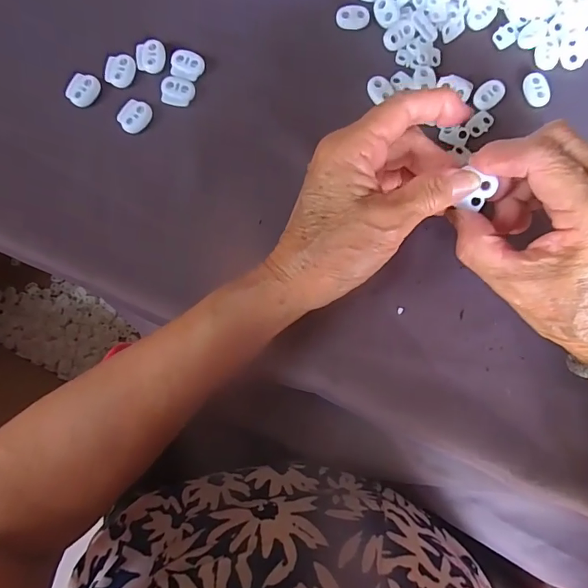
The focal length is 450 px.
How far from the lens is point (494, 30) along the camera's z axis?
31.0cm

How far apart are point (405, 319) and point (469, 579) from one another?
0.175 metres

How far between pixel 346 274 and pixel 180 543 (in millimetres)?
215

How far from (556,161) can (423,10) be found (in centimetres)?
16.8

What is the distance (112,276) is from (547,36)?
1.083ft

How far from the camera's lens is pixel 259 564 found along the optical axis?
10.44 inches

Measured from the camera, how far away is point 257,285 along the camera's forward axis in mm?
233

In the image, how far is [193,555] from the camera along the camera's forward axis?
0.935 ft

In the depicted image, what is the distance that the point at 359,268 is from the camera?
0.758ft

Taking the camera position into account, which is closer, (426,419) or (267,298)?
(267,298)

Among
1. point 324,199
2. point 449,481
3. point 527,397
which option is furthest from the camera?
point 449,481

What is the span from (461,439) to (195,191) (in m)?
0.230

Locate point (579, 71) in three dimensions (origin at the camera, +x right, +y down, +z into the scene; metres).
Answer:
(0.193, -0.150, 0.305)

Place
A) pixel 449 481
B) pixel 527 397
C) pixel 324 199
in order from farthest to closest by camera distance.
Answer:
pixel 449 481 → pixel 527 397 → pixel 324 199

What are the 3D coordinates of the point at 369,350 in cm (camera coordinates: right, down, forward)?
(4.7, 3.5, 28.2)

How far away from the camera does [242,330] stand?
9.19 inches

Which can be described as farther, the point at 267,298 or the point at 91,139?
the point at 91,139

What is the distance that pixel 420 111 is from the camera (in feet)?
0.765

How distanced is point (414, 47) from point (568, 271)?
18.7cm

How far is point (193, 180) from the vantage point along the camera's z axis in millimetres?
299

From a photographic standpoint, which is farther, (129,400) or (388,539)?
(388,539)

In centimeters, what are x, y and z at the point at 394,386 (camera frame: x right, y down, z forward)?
(6.3, 5.7, 28.0)

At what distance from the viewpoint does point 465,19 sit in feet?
1.008
